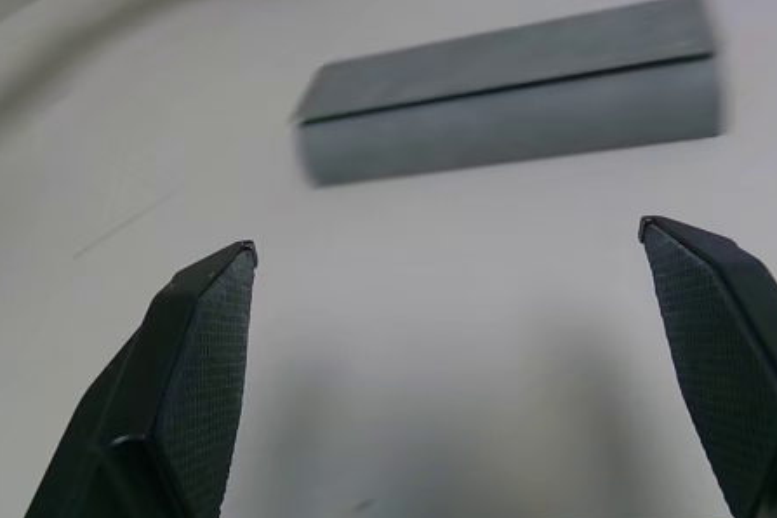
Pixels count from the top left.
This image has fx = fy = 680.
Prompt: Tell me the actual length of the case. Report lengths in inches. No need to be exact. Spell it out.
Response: Six inches

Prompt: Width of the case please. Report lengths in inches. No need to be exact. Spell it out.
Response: Two inches

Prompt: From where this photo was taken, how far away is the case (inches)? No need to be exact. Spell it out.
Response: Nine inches

